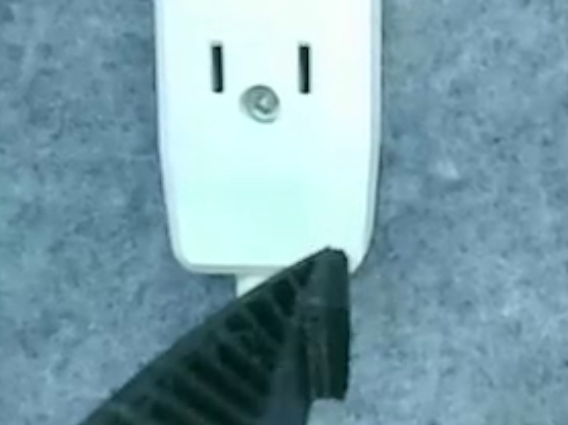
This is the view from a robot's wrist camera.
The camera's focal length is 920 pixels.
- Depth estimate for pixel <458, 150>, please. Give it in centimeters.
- 14.1 cm.
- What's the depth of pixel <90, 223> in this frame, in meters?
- 0.154 m.
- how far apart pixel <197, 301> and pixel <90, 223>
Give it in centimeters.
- 2.1 cm.
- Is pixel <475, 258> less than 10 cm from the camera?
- No.
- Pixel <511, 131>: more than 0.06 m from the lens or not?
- Yes.
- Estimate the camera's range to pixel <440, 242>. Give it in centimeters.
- 14.5 cm.
